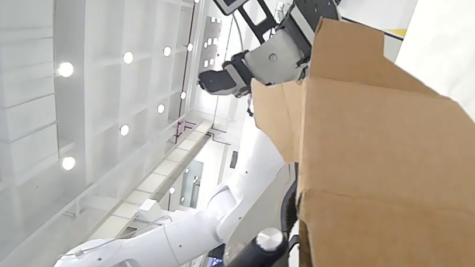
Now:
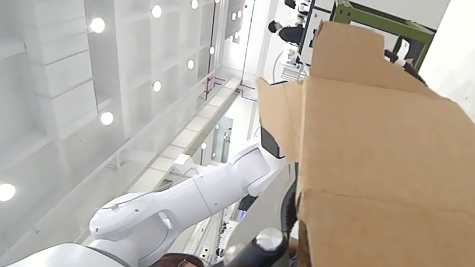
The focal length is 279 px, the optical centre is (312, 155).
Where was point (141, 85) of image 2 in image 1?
[107, 129]
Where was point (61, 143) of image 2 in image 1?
[15, 190]
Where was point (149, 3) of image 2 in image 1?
[121, 49]
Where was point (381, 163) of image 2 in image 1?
moved
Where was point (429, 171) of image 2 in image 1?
moved
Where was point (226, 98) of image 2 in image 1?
[197, 141]
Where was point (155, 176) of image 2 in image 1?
[118, 223]
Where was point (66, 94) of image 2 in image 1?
[26, 138]
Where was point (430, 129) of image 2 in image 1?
moved
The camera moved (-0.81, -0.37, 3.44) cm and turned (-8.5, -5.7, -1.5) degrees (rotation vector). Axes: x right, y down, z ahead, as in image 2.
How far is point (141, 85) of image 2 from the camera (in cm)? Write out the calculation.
Match in image 1: (107, 129)
Lens distortion: too large to triangulate
Depth by eye ≈ 534.8 cm
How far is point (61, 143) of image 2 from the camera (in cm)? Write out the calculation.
Match in image 1: (15, 190)
Lens distortion: too large to triangulate
Depth by eye ≈ 407.8 cm
